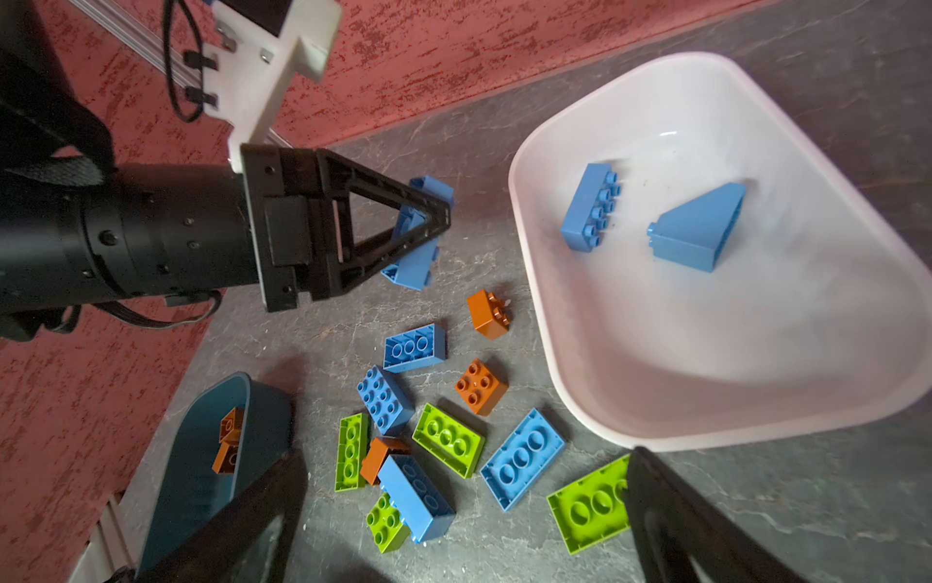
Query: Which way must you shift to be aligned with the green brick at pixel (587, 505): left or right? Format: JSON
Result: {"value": "right"}
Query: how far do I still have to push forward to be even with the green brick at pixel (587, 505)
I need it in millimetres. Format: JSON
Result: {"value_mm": 66}
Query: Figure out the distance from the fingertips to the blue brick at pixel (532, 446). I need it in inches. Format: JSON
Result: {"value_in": 6.7}
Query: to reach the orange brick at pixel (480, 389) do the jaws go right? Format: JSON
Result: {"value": true}
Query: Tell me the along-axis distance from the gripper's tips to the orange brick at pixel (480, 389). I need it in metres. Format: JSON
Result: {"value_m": 0.144}
